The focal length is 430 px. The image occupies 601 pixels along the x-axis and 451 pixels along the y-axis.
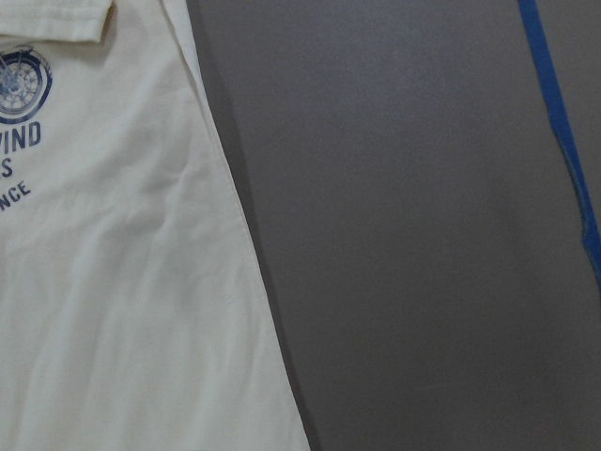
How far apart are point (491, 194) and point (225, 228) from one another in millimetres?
148

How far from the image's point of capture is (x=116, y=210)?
10.08 inches

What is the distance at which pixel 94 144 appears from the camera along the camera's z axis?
26.7 cm

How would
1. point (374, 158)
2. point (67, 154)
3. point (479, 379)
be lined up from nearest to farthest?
point (479, 379) < point (374, 158) < point (67, 154)

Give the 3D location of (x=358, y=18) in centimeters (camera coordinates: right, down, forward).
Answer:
(3.4, -12.5, 26.4)

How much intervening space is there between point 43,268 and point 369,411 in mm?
202

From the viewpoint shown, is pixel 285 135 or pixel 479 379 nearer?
pixel 479 379

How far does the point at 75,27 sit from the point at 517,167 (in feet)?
0.915

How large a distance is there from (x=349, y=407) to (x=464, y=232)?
0.361 feet

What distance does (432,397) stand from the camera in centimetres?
22.0

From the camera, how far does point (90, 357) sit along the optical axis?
242 millimetres

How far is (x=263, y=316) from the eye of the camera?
23.5cm

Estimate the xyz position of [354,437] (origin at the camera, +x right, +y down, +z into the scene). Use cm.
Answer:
(2.7, 10.8, 22.0)

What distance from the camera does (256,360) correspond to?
0.231 metres

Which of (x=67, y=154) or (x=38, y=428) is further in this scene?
(x=67, y=154)

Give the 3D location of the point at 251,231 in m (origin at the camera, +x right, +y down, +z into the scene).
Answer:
(-0.029, 0.004, 0.247)

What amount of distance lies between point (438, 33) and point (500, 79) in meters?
0.046

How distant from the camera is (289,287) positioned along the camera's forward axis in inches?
9.39

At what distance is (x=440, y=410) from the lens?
21.8 centimetres

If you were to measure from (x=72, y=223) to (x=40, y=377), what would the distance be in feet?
0.290

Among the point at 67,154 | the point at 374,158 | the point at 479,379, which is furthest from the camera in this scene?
the point at 67,154

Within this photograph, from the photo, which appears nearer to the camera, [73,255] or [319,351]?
[319,351]

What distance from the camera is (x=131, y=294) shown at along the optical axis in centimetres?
24.6
